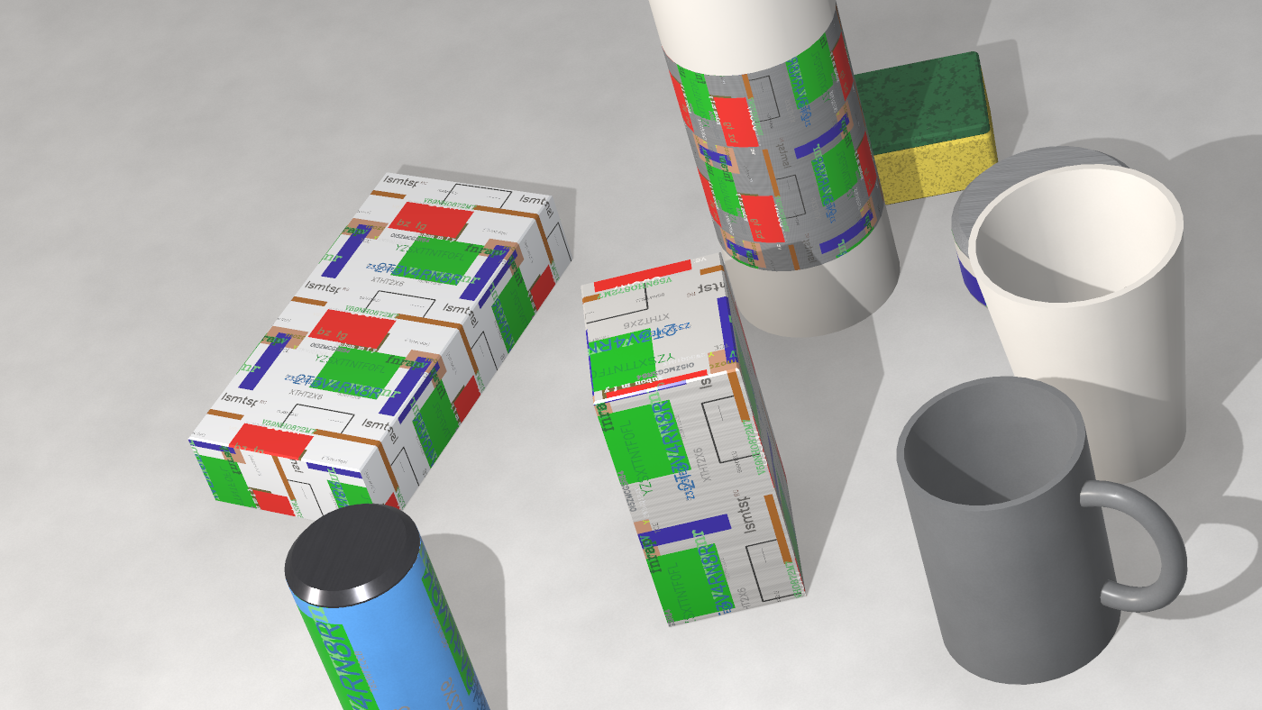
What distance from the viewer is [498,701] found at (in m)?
1.356

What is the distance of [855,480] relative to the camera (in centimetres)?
140.1

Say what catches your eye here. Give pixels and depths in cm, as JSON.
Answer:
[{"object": "mug", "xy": [1028, 551], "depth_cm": 124.7}, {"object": "cup", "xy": [1107, 336], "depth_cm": 129.5}]

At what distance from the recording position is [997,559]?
1249 millimetres

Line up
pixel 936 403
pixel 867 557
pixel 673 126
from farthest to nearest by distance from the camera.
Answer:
pixel 673 126 → pixel 867 557 → pixel 936 403

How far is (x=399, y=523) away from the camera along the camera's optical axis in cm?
124.9

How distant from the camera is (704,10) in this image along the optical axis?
1.356 metres

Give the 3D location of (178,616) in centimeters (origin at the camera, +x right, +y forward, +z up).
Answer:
(-19.6, 143.9, -11.4)

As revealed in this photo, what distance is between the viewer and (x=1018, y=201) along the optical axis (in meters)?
1.344

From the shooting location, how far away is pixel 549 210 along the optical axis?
152.7cm

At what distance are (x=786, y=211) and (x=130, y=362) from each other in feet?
1.135

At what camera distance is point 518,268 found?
151.0 cm

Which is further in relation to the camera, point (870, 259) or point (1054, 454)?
point (870, 259)

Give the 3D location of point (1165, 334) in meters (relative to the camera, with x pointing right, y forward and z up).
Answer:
(0.211, 1.312, 0.008)

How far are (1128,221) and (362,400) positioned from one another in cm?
34.4

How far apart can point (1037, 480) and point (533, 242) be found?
30.7cm

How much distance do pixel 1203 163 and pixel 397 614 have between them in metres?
0.469

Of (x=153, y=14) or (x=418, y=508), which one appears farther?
(x=153, y=14)
